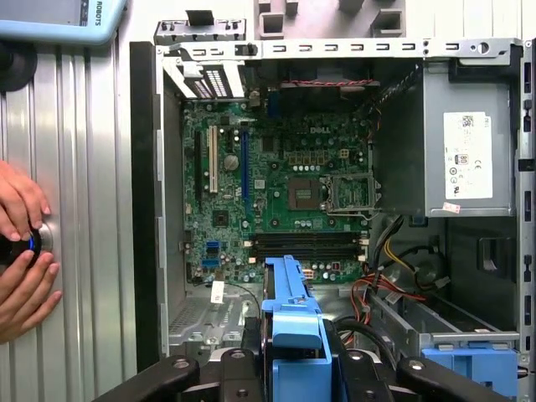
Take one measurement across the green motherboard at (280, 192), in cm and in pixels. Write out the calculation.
Physical span ~ 24.4 cm
Edge pixels: (185, 192), (375, 192)
Apparent span = 375 - 185 = 190 px
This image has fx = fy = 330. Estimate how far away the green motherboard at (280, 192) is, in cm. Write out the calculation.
Depth = focal length * physical span / apparent span = 330 * 24.4 / 190 = 42.4 cm
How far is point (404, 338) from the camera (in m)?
0.33
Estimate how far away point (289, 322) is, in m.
0.12
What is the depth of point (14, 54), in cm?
44.2
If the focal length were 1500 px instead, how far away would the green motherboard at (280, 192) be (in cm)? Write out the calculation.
Depth = focal length * physical span / apparent span = 1500 * 24.4 / 190 = 192.6 cm
